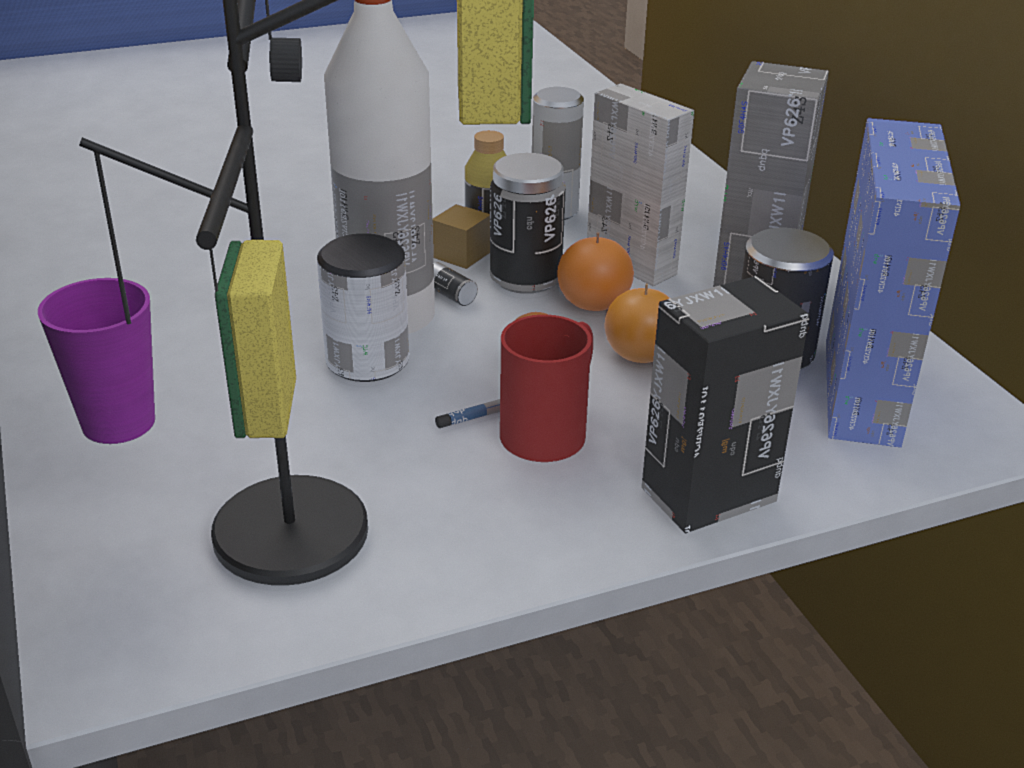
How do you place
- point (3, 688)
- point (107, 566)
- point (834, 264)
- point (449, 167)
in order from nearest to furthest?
point (3, 688)
point (107, 566)
point (834, 264)
point (449, 167)

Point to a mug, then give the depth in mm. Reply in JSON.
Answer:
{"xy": [544, 387], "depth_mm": 929}

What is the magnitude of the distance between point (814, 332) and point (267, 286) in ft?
1.959

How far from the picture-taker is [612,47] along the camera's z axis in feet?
13.911

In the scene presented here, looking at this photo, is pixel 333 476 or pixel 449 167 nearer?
pixel 333 476

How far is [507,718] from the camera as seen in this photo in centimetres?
178.6

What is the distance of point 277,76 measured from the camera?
859 mm

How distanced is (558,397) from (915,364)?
0.914ft

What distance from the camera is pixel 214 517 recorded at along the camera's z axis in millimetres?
891

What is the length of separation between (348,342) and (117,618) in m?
0.314

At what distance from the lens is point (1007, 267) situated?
1382 millimetres

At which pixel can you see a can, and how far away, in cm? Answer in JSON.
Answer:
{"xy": [560, 136], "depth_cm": 126.3}

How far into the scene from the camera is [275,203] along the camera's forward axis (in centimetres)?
134.8

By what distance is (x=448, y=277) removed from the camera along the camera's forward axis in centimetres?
116.5

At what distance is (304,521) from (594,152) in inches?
19.87

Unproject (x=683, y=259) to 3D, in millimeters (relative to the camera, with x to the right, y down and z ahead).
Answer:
(176, -128, 1253)

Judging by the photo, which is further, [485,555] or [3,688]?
[485,555]

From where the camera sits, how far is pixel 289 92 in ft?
5.332

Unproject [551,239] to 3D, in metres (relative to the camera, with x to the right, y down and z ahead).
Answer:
(0.038, -0.137, 1.160)
